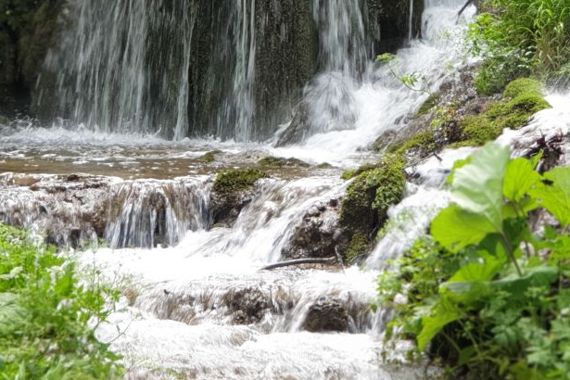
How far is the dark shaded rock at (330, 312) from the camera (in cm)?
535.9
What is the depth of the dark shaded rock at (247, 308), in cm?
556.2
